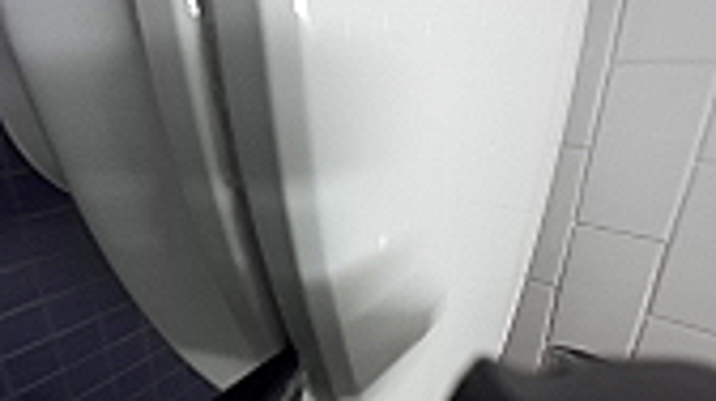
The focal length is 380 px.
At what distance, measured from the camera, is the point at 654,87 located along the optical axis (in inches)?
16.76

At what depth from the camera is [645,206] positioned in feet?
1.420

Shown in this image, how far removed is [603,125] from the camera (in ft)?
1.444

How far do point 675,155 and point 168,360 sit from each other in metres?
0.757

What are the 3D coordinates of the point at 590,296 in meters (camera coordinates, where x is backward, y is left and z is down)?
(-0.478, -0.300, 0.107)

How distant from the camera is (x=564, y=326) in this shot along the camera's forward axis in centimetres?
50.2

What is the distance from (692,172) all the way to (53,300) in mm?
772

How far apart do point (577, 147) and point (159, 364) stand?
68.6 cm

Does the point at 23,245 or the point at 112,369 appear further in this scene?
the point at 112,369

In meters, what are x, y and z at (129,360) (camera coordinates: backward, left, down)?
(-0.572, 0.334, 0.224)

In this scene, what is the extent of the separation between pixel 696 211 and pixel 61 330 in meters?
0.775

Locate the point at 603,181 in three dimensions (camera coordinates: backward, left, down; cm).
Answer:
(-44.9, -29.6, -3.6)

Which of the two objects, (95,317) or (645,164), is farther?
(95,317)

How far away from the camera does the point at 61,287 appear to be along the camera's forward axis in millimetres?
483

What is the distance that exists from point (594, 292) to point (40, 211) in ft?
2.233

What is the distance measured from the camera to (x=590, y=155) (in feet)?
1.476

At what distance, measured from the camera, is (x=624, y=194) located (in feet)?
1.449

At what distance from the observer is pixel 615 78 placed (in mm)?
439

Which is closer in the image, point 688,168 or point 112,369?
point 688,168

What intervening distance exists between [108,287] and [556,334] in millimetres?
618

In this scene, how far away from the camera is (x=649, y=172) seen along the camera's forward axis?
16.92 inches
